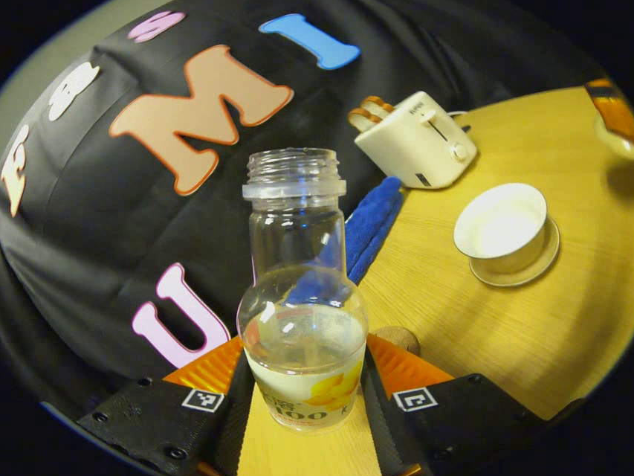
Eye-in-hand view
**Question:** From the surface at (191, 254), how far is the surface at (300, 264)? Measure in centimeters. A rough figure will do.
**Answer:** Somewhere around 51 cm.

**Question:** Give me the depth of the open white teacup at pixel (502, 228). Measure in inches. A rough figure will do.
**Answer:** It's roughly 6 in from the lens.

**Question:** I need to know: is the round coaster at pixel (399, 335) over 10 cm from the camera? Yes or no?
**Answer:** Yes

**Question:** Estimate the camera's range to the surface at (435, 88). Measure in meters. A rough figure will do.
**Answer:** Looks like 0.50 m.

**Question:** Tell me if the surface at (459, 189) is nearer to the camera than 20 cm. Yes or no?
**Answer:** No

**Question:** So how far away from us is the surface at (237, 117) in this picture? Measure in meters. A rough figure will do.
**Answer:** Maybe 0.45 m.

